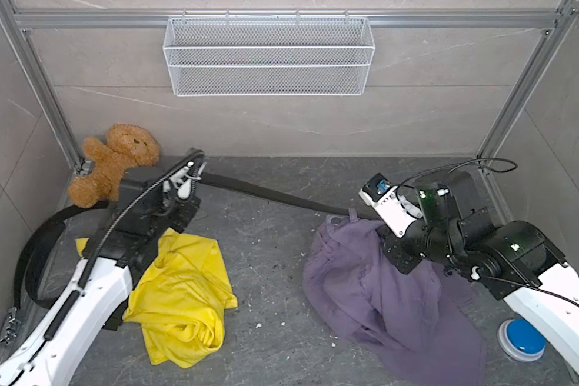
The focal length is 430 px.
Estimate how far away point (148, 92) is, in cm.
108.8
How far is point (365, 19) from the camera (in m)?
0.916
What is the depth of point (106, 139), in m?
1.152
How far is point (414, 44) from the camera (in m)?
0.998
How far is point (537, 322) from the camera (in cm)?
46.2
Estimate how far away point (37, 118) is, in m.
1.081
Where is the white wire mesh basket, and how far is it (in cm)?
(238, 48), 99.1 cm
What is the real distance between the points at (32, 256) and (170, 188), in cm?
53.2
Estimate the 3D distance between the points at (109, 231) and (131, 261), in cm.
5.0
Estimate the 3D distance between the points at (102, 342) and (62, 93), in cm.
63.3
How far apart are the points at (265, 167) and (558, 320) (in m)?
0.858
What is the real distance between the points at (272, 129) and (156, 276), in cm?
51.6
